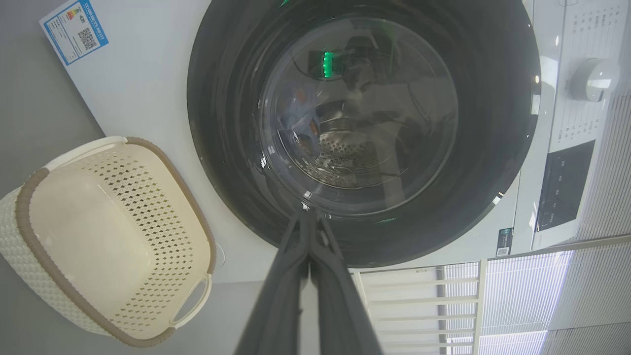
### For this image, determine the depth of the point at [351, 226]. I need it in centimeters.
I'd say 43.3 centimeters.

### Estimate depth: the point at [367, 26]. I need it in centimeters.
About 32.0 centimeters.

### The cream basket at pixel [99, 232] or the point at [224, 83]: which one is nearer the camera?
The point at [224, 83] is the nearer one.

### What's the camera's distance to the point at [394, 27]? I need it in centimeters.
Roughly 31.3 centimeters.

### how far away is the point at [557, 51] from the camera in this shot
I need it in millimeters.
It's roughly 292 millimeters from the lens.

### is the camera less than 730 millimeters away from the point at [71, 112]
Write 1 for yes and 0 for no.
1

